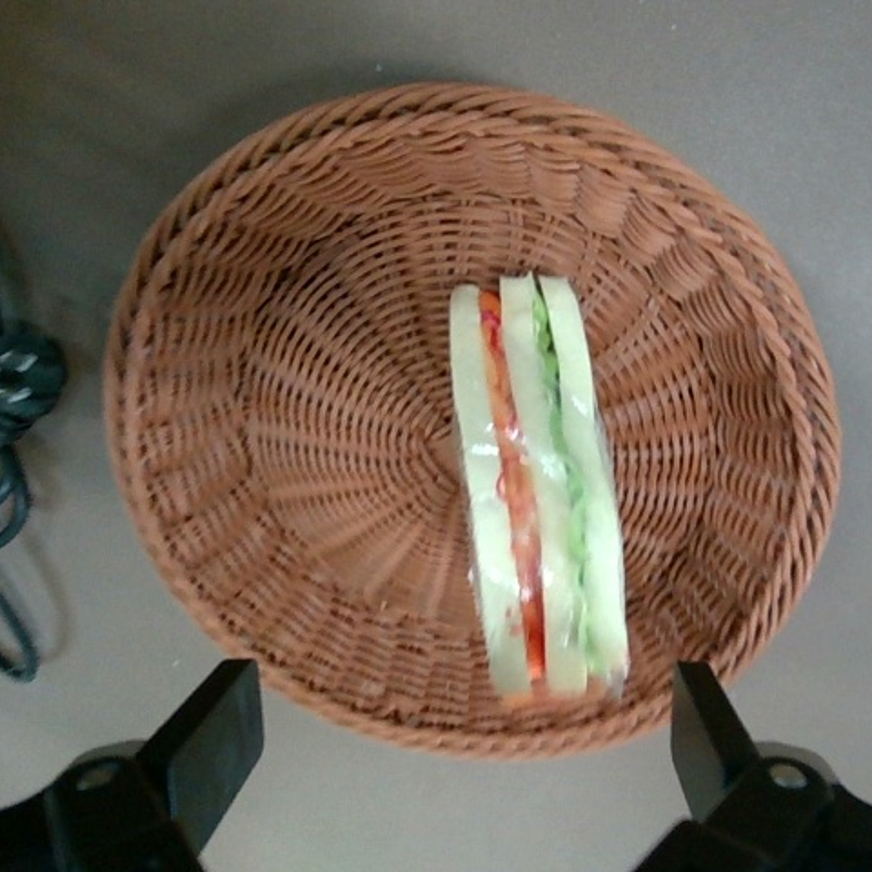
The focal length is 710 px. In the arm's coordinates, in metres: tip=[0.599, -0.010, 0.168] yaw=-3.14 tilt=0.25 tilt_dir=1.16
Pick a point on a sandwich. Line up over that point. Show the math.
Sandwich: at (535, 493)
Going straight down, the gripper lands at: (511, 511)
Error right in the picture ≈ 0.008 m
Error up in the picture ≈ 0.005 m
Picture right, in the arm's axes = (cos(yaw), sin(yaw)) = (cos(-3.14), sin(-3.14)) = (-1.000, -0.002)
Picture up, in the arm's axes = (-sin(yaw), cos(yaw)) = (0.002, -1.000)
Move = error right × picture right + error up × picture up = 0.008 × (-1.000, -0.002) + 0.005 × (0.002, -1.000) = (-0.008, -0.005) m
Goal = tip + move = (0.599, -0.010) + (-0.008, -0.005) = (0.591, -0.015) m
Length of the move = √((-0.008)² + (-0.005)²) = 0.009 m
Lined up already (within 0.02 m)? 0.009 < 0.02, so yes
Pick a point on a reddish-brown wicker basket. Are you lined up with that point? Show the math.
Reddish-brown wicker basket: at (266, 382)
Going straight down, the gripper lands at: (511, 511)
Error right in the picture ≈ -0.120 m
Error up in the picture ≈ 0.016 m
Picture right, in the arm's axes = (cos(yaw), sin(yaw)) = (cos(-3.14), sin(-3.14)) = (-1.000, -0.002)
Picture up, in the arm's axes = (-sin(yaw), cos(yaw)) = (0.002, -1.000)
Move = error right × picture right + error up × picture up = -0.120 × (-1.000, -0.002) + 0.016 × (0.002, -1.000) = (0.120, -0.016) m
Goal = tip + move = (0.599, -0.010) + (0.120, -0.016) = (0.719, -0.026) m
Length of the move = √(0.120² + (-0.016)²) = 0.121 m
Lined up (within 0.02 m)? 0.121 ≥ 0.02, so no
